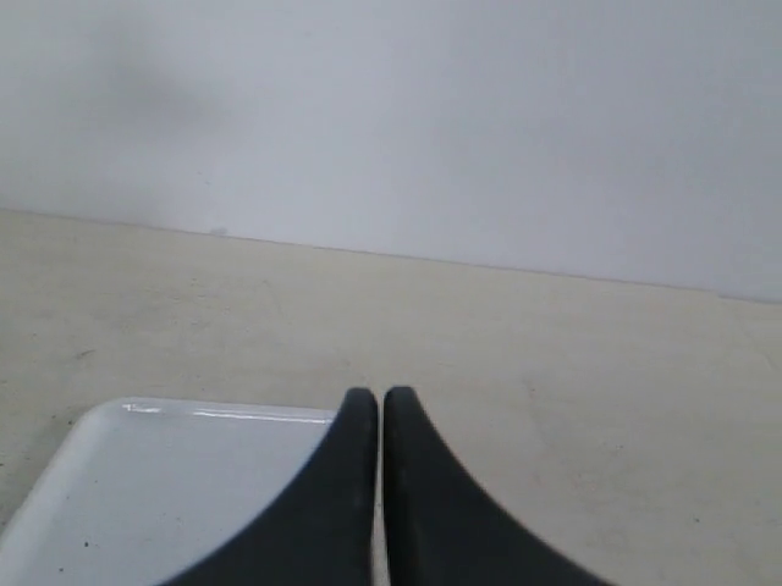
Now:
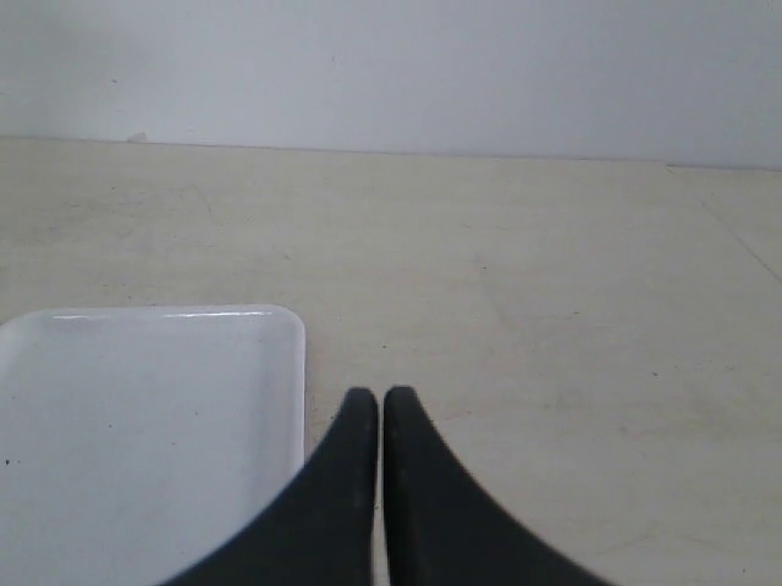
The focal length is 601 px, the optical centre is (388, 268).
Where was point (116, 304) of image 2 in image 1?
[190, 396]
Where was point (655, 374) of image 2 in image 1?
[698, 519]
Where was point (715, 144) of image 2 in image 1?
[765, 279]
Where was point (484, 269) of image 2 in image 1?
[532, 390]
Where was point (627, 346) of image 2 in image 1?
[671, 486]
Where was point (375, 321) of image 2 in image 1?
hidden
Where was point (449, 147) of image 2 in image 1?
[502, 260]
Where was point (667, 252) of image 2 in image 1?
[714, 388]
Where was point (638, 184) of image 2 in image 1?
[687, 313]
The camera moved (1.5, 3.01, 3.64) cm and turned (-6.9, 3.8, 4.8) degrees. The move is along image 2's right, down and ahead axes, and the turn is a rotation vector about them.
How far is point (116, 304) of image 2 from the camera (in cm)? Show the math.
In image 1: (190, 396)
Lens distortion: small
With the camera's turn undone = (190, 396) rotated by (6.9, -3.8, -4.8) degrees = (158, 342)
Disparity in x = 158 − 116 = 42 px
Pixels from centre = 158 − 388 = -230 px
Depth = (focal length × move right − pixels from centre × move ahead) / disparity = (601 × 1.5 − (-230) × 3.64) / 42 = (901.5 − (-837.2)) / 42 = 1738.7 / 42 = 41.4 cm
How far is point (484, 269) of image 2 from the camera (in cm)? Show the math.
In image 1: (532, 390)
Lens distortion: small
With the camera's turn undone = (532, 390) rotated by (6.9, -3.8, -4.8) degrees = (495, 305)
Disparity in y = 305 − 269 = 36 px
Pixels from centre = 305 − 268 = 37 px
Depth = (focal length × move down − pixels from centre × move ahead) / disparity = (601 × 3.01 − 37 × 3.64) / 36 = (1809.01 − 134.68) / 36 = 1674.33 / 36 = 46.5 cm
